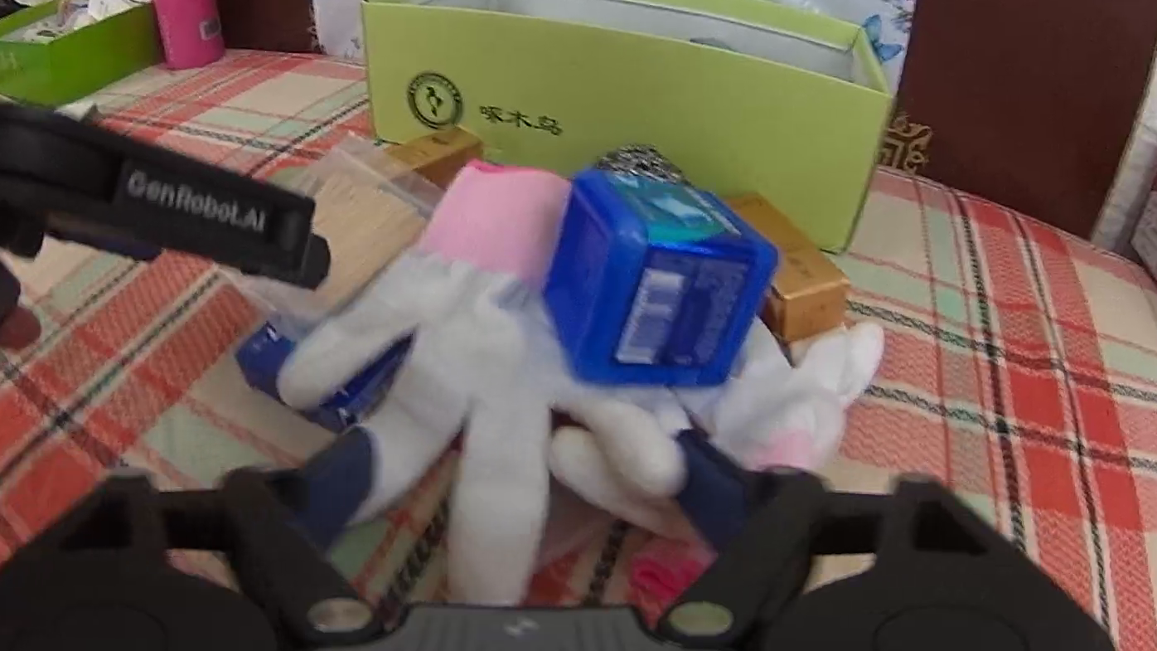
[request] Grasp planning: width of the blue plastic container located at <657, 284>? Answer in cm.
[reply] 6.9
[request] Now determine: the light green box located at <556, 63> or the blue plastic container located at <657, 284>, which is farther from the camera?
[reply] light green box
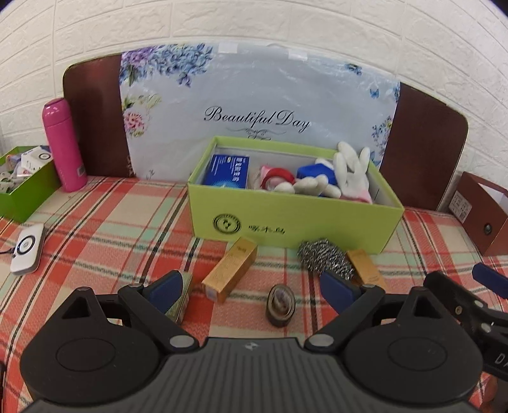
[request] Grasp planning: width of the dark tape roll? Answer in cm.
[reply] 3.0
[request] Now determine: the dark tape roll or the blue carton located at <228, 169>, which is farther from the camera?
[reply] blue carton
